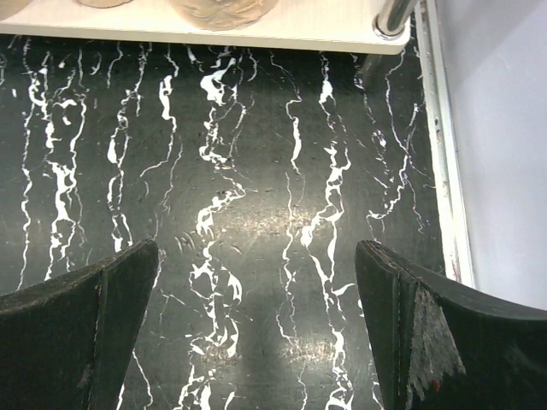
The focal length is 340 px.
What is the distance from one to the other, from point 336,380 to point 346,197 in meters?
0.181

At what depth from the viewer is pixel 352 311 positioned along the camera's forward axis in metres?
0.334

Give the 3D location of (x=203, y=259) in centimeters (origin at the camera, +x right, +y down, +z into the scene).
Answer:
(-7.1, 5.2, 34.1)

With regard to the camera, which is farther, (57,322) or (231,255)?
(231,255)

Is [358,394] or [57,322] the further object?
[358,394]

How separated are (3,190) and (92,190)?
0.094 meters

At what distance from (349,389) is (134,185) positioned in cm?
29.8

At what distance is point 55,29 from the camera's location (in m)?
0.315

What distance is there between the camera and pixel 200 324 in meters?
0.331

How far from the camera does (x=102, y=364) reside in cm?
9.9

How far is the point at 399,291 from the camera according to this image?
0.100 m

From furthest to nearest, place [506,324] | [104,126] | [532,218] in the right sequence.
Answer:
1. [104,126]
2. [532,218]
3. [506,324]

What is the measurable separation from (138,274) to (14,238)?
1.010 ft

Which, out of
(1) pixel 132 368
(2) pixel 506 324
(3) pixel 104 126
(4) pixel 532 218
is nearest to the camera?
(2) pixel 506 324

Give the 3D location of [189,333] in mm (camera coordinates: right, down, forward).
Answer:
(-83, 123, 329)

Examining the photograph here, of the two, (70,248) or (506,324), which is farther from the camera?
(70,248)

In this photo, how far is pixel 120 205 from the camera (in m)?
0.349

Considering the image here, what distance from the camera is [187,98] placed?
0.370m

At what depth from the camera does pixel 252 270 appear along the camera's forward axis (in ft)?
1.115

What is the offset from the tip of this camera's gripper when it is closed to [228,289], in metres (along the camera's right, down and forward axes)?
(-0.037, 0.064, 0.187)

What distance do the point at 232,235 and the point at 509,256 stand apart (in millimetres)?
277

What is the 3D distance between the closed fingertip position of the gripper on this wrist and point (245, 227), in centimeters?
19.9

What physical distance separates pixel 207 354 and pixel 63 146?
26.6cm

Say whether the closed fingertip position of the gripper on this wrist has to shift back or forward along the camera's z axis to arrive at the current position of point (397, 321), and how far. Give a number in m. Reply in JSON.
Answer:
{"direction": "back", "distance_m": 0.048}

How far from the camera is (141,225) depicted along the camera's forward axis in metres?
0.346

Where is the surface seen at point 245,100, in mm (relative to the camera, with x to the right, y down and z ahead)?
(-31, -119, 370)

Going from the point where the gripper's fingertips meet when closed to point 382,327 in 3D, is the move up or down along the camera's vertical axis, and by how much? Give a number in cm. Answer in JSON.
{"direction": "down", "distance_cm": 2.4}
